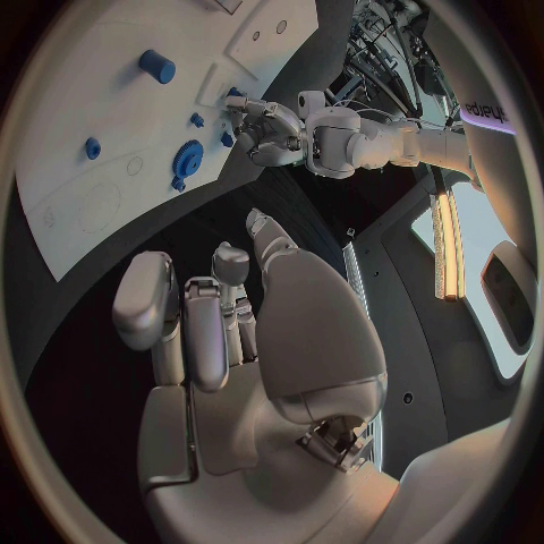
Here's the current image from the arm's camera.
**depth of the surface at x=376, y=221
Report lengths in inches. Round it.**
~95 in.

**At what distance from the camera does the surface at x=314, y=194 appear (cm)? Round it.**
~255 cm.

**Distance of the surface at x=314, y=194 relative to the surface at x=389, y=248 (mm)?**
~1457 mm.

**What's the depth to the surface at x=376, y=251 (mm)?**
~2040 mm.

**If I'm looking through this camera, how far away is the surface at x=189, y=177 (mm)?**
~268 mm.

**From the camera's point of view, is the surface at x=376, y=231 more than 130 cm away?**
Yes.

